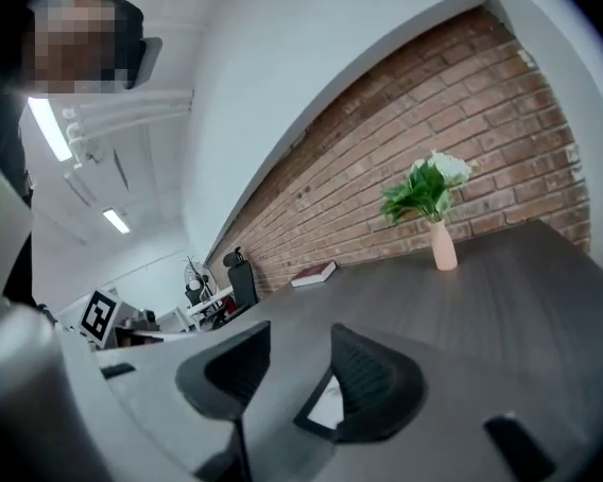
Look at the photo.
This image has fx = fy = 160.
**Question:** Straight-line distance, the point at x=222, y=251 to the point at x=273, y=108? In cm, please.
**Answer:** ~227.6 centimeters

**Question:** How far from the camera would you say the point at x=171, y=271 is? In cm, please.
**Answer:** ~356.7 centimeters

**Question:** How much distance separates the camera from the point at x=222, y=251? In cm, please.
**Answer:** ~242.8 centimeters

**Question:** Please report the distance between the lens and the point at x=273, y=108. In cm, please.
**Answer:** ~61.6 centimeters

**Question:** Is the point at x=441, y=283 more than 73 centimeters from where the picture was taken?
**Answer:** No

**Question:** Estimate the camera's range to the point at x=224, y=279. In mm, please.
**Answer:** ~2995 millimeters

